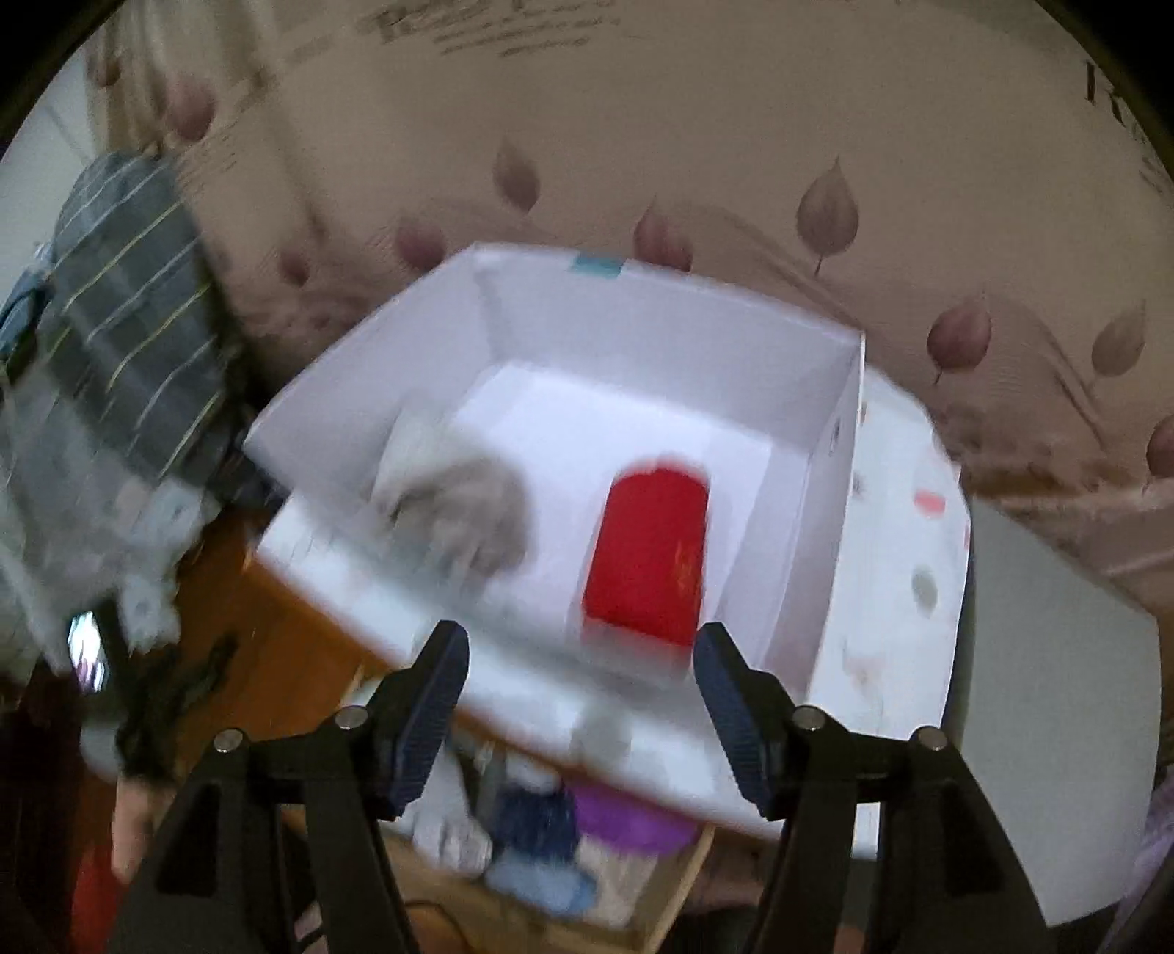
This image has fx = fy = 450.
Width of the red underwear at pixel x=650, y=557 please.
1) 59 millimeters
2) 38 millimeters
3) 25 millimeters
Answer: 1) 59 millimeters
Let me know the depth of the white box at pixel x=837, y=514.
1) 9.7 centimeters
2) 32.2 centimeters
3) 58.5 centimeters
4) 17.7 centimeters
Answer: 4) 17.7 centimeters
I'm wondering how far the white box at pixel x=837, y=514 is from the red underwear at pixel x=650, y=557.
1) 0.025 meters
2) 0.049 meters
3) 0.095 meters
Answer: 3) 0.095 meters
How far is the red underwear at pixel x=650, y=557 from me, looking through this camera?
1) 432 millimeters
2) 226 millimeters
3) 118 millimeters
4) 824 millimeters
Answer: 2) 226 millimeters
